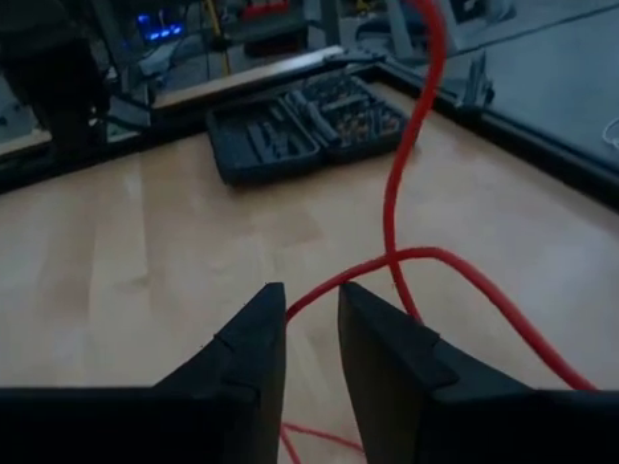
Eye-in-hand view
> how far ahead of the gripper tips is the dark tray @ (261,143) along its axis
13 in.
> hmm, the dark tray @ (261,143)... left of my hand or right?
Left.
